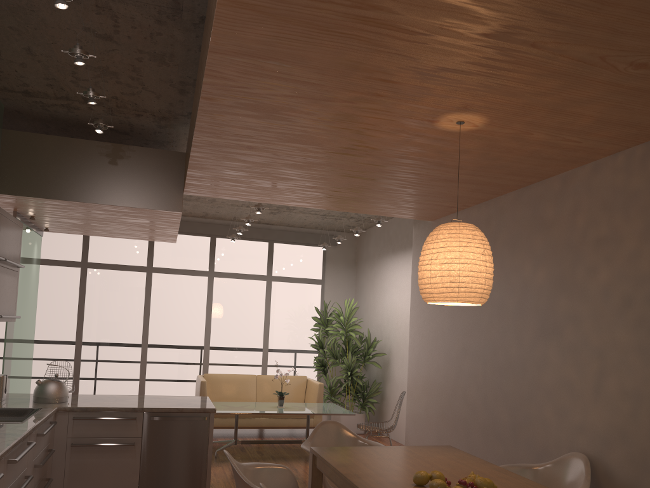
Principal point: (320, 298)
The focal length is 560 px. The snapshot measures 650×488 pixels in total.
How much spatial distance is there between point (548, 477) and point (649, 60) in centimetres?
263

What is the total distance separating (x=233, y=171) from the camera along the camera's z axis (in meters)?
4.43

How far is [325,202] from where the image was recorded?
17.5 ft

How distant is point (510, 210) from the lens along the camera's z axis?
4.63 meters

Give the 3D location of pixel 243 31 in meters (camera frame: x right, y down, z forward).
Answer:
(-0.32, -1.10, 2.31)

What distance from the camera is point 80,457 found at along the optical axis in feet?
14.1

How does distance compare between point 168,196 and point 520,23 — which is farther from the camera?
point 168,196

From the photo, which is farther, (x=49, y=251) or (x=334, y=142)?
(x=49, y=251)

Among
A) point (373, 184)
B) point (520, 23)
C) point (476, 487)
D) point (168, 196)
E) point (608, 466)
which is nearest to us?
point (520, 23)

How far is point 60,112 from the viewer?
4983 mm

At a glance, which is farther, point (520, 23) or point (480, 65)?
point (480, 65)

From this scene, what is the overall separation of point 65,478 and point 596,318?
3.98 m

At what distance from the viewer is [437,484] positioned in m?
2.71

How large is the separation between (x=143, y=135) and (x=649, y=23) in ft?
14.9

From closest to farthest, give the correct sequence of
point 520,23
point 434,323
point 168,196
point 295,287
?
point 520,23 → point 168,196 → point 434,323 → point 295,287

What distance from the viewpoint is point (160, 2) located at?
3.19 meters

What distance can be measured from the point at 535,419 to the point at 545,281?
1.02m

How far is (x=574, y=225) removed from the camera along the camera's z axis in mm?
3886

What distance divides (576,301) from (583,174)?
87 cm

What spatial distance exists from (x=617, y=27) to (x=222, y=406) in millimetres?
5933

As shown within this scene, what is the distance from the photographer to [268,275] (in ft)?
32.6

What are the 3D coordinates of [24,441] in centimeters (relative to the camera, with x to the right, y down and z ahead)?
(-174, 84, 329)

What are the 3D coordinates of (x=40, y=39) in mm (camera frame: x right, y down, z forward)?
(-1844, -1703, 3683)
